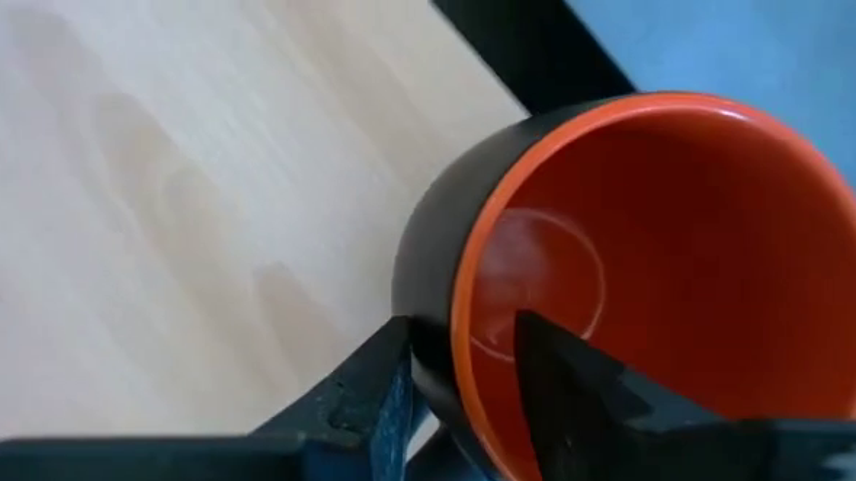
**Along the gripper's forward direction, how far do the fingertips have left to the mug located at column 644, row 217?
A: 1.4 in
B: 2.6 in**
A

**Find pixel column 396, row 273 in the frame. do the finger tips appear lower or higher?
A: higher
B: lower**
B

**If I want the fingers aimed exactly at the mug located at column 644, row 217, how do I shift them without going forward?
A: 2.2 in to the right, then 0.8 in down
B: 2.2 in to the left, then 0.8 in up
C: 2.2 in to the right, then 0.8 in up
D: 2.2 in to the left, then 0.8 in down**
C

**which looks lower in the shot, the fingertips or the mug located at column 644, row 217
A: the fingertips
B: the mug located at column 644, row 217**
A

